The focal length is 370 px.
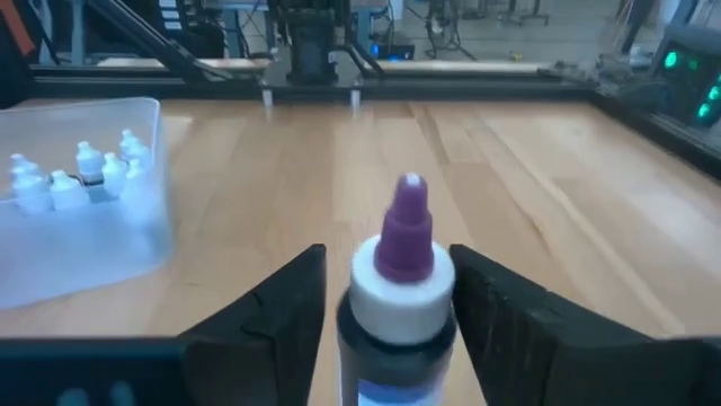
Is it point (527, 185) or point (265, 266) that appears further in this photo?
point (527, 185)

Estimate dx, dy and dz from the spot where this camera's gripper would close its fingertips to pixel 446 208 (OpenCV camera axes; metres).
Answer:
(0.055, -0.015, 0.166)

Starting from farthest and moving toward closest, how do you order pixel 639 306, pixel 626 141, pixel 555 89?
1. pixel 555 89
2. pixel 626 141
3. pixel 639 306

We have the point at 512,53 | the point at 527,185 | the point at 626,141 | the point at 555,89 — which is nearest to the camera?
the point at 527,185

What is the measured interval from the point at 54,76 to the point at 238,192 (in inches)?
14.74

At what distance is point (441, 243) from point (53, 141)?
28.0cm

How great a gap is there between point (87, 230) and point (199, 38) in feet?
6.023

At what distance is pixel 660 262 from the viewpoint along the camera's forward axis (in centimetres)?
23.2

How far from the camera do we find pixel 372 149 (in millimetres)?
351

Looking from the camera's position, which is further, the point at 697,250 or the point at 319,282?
the point at 697,250

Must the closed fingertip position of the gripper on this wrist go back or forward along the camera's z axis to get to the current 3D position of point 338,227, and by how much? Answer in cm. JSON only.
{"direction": "forward", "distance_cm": 14.6}

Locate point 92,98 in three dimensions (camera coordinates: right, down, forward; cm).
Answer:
(-33.1, -12.9, 44.8)

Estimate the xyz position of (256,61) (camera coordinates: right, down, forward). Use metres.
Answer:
(-0.164, -0.225, 0.579)

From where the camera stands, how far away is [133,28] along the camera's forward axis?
408 mm

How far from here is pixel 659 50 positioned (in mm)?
2856

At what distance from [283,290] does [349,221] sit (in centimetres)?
18.6

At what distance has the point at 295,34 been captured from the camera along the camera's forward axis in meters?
0.424

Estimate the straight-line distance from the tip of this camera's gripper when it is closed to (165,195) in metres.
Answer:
0.160

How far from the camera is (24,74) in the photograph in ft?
1.415

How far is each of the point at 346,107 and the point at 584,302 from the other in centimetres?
32.5

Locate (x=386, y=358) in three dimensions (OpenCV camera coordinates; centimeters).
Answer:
(0.7, 3.9, 9.2)

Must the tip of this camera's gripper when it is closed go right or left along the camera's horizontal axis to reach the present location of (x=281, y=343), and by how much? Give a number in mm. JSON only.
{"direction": "left", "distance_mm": 24}

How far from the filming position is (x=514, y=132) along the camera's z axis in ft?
1.287

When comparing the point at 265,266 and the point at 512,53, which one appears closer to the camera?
the point at 265,266

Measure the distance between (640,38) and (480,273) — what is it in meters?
4.720

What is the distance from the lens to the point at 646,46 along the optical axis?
351.5cm

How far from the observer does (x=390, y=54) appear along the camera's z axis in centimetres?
232.6
